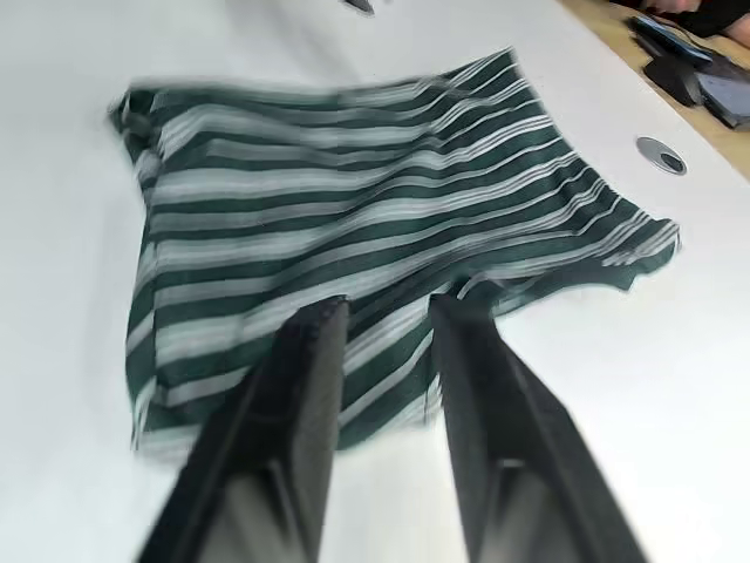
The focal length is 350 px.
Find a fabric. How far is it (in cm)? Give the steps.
Location: (394, 194)
Edges: (137, 276), (675, 224)
Span in the image = √((675 - 137)² + (276 - 224)²) = 541 px
True span ≈ 36.4 cm
Distance from the camera = focal length × true span / span in the image = 350 × 36.4 / 541 = 23.5 cm
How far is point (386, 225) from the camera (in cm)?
22.2
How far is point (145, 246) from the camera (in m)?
0.19
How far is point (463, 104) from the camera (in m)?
0.32
